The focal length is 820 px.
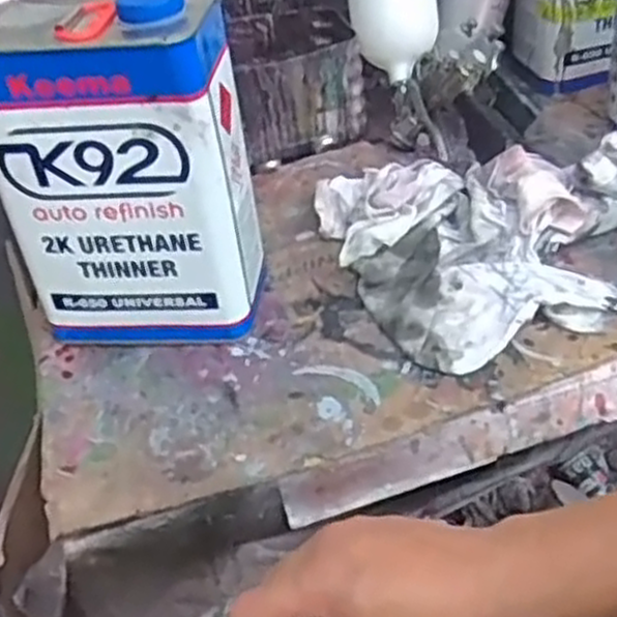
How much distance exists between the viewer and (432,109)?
0.789 metres

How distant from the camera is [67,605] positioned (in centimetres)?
53.4

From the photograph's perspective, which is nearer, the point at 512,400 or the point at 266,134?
the point at 512,400

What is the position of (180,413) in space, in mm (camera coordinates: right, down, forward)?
(-91, 74, 594)

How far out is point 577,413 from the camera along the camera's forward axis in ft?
1.888

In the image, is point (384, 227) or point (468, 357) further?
point (384, 227)

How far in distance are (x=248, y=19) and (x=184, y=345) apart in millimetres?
378

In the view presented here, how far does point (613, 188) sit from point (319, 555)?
445 millimetres

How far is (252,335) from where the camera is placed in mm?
646

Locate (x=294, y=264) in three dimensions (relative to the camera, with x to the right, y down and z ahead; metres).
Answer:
(-0.012, -0.038, 0.706)

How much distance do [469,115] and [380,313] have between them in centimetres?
22.0

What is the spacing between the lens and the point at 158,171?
54.7 centimetres

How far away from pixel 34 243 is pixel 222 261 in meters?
0.137

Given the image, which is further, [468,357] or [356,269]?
[356,269]

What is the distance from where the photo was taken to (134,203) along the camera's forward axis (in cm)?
56.6

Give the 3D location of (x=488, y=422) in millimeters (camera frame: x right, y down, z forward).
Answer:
(122, 78, 565)

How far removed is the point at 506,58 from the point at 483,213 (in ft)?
1.084

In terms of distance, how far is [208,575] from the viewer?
22.56 inches

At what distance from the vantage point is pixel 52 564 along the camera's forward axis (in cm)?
52.9

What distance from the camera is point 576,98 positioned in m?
0.864

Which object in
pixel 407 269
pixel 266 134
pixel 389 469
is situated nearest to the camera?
pixel 389 469

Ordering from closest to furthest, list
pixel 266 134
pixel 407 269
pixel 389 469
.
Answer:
1. pixel 389 469
2. pixel 407 269
3. pixel 266 134

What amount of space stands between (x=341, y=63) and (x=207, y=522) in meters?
0.450
